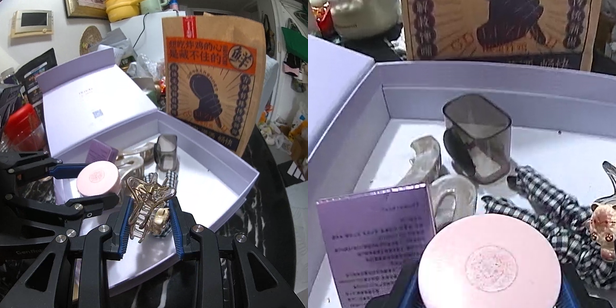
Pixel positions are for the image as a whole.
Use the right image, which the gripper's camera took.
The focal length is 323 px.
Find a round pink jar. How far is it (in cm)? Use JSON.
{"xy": [489, 282], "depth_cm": 10.2}
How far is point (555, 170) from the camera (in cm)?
22.4
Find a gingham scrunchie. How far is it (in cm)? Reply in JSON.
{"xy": [549, 214], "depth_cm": 17.8}
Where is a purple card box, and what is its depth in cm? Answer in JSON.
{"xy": [377, 240], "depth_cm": 12.6}
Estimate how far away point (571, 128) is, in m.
0.243
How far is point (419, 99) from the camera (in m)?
0.244
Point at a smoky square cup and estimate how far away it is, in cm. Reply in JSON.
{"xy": [477, 140], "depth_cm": 18.9}
